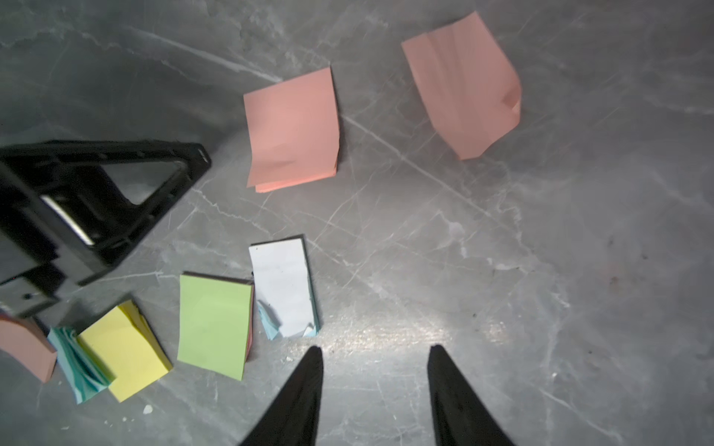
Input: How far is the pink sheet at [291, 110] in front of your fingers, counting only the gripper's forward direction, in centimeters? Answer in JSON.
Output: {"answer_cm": 15.1}
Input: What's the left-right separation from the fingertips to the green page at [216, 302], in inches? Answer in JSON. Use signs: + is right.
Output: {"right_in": -5.6}
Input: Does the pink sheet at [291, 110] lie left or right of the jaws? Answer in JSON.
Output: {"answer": "left"}
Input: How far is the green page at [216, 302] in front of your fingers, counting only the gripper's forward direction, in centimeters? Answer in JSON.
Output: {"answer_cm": 10.9}
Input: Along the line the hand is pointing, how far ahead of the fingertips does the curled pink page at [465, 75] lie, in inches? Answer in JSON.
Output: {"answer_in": 5.3}
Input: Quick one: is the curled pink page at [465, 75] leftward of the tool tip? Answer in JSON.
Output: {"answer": false}
